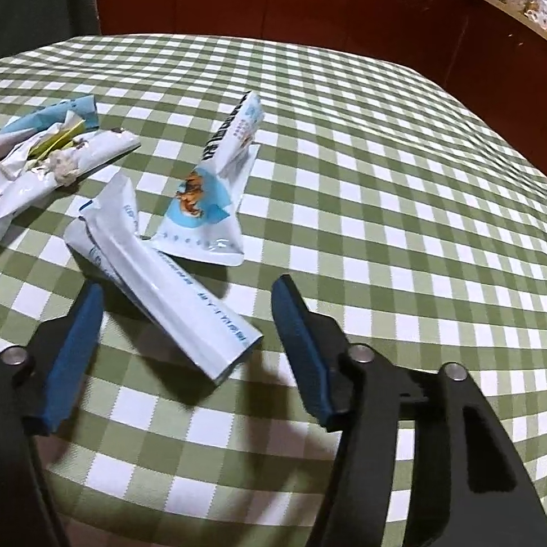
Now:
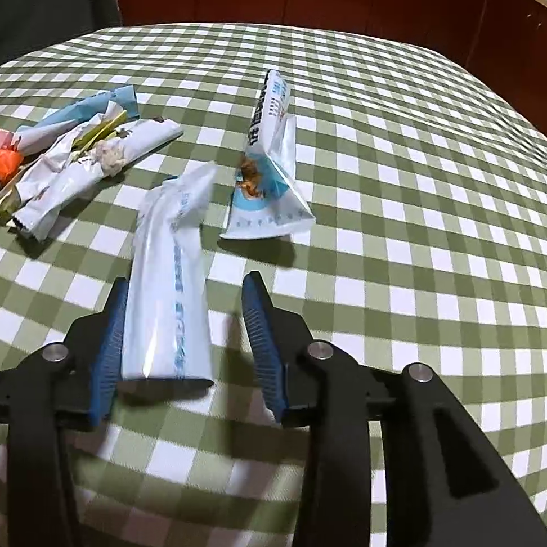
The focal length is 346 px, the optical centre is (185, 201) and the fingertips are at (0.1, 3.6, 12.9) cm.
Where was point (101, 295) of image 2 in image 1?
[48, 304]
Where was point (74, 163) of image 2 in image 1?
[28, 172]
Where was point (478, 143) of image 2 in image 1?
[447, 160]
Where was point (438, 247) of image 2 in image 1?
[399, 267]
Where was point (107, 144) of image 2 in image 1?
[61, 154]
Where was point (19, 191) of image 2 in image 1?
out of view
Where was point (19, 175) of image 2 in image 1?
out of view
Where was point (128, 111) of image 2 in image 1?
[86, 121]
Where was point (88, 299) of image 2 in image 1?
[34, 308]
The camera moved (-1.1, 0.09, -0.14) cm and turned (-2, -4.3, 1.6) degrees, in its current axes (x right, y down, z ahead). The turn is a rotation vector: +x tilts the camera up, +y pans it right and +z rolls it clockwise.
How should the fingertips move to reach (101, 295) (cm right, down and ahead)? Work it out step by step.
In image 1: (48, 304)
Lens distortion: too large to triangulate
Depth by eye ≈ 13.9 cm
Right of the camera ≈ -3.6 cm
Down from the camera ≈ 4.0 cm
Offset = (right, down, depth) - fingertips = (-3.6, 4.0, 13.9) - (0.1, 3.6, 12.9) = (-3.7, 0.4, 1.0) cm
Between the fingers? maybe
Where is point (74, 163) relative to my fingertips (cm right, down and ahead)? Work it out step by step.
In image 1: (28, 172)
Lens distortion: too large to triangulate
Depth by eye ≈ 16.8 cm
Right of the camera ≈ -5.7 cm
Down from the camera ≈ -1.9 cm
Offset = (right, down, depth) - fingertips = (-5.7, -1.9, 16.8) - (0.1, 3.6, 12.9) = (-5.8, -5.5, 3.9) cm
Between the fingers? no
